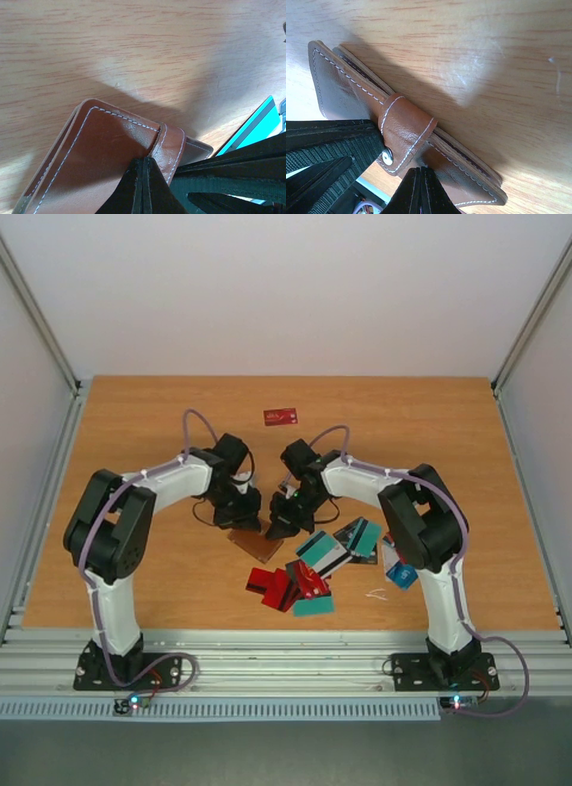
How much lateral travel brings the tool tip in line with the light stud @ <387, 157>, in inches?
My estimate is 0.7in left.
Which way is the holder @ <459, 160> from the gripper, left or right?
Looks like right.
